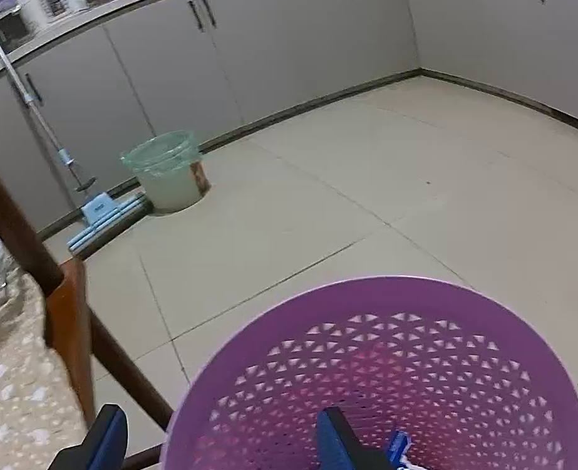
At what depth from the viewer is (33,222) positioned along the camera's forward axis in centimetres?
134.1

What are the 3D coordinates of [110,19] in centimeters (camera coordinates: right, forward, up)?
(-61.0, 118.5, 85.8)

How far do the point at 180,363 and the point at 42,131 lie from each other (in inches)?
42.84

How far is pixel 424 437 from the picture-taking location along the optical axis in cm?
29.3

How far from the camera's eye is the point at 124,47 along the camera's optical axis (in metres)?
1.27

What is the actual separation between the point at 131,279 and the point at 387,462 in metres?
1.05

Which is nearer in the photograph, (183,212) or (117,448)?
(117,448)

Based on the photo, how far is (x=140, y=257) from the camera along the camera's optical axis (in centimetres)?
109.7

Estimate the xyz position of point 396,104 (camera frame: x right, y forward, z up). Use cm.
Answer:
(50.9, 168.2, 61.4)

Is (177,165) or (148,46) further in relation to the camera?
(148,46)

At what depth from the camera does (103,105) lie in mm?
1319

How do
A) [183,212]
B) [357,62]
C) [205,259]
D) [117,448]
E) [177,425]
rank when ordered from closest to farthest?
[117,448], [177,425], [205,259], [183,212], [357,62]

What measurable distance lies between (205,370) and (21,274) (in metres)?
0.21

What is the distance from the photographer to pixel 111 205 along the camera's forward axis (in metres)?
1.23

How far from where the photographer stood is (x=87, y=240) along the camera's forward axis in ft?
3.84

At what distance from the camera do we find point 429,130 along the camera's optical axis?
1.41 m

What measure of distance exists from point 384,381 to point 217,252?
31.76 inches

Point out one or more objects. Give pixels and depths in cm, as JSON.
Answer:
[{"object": "mop", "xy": [102, 219], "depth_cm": 120.5}, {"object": "green bucket", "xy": [168, 168], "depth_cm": 118.2}, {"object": "table", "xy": [13, 402], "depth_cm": 17.9}, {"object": "purple basket", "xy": [478, 319], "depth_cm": 21.1}]
